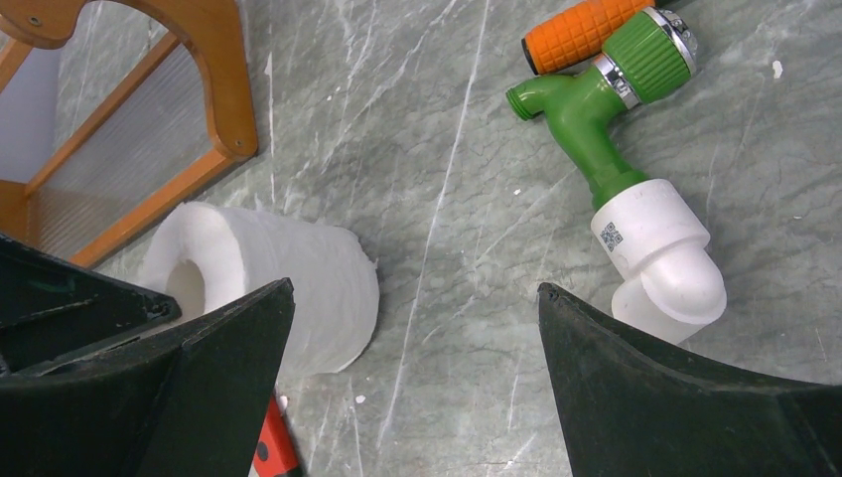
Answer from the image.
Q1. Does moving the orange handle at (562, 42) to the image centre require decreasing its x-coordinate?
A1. yes

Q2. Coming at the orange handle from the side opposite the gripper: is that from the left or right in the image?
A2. right

